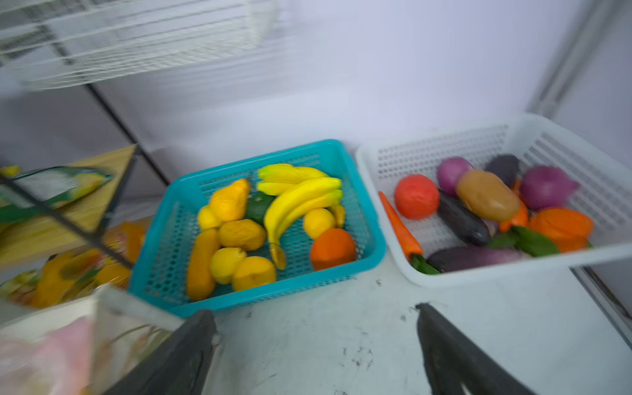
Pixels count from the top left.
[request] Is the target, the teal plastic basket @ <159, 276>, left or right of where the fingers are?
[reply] left
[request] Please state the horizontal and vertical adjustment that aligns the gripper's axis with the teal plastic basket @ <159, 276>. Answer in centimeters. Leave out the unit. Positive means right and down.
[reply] (-23.0, 17.4)
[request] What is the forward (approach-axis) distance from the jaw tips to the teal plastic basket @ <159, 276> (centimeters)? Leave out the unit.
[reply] 18.9
